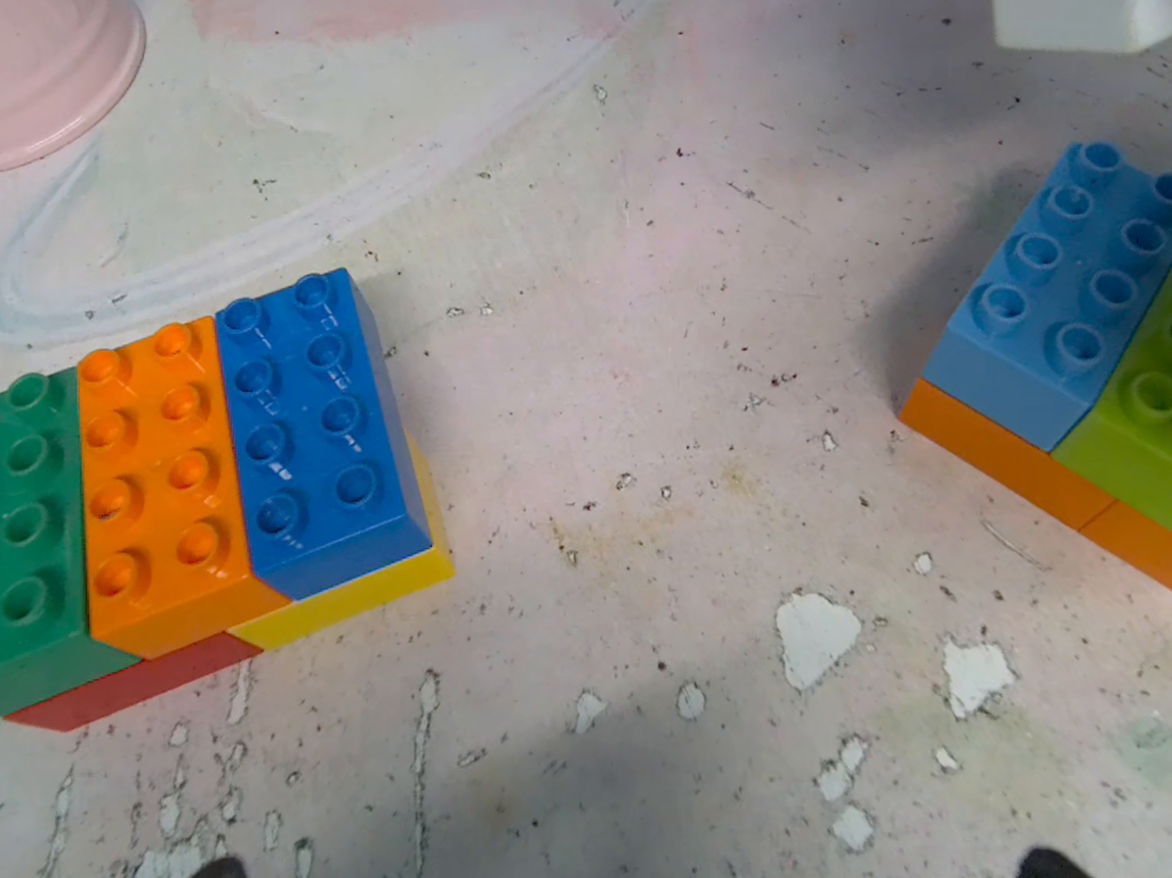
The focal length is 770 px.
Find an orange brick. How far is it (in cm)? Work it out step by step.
Location: (179, 590)
Edge pixels: (119, 349), (195, 640)
Size in the image = sqrt((195 - 119)^2 + (640 - 349)^2) = 301 px
Real size ≈ 6.4 cm
Distance = focal length * real size / size in the image = 770 * 6.4 / 301 = 16.4 cm
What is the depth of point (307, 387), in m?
0.168
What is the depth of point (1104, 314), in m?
0.153
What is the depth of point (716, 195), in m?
0.230
